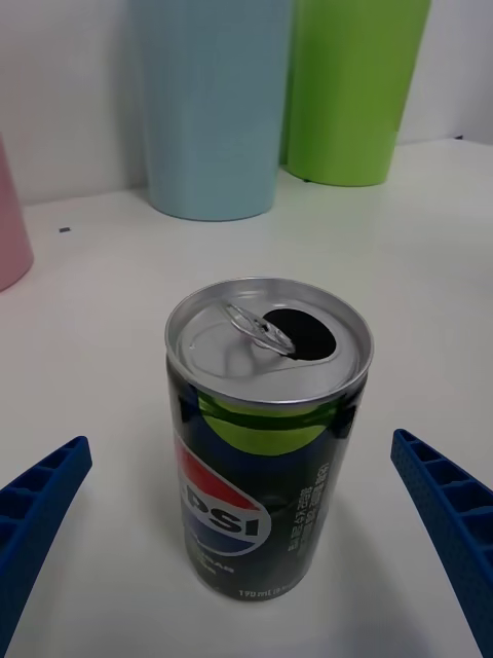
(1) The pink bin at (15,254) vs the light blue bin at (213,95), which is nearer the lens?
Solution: The pink bin is closer.
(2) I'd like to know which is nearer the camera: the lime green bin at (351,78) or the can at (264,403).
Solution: The can is nearer the lens.
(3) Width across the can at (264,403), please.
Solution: 4.7 centimeters wide.
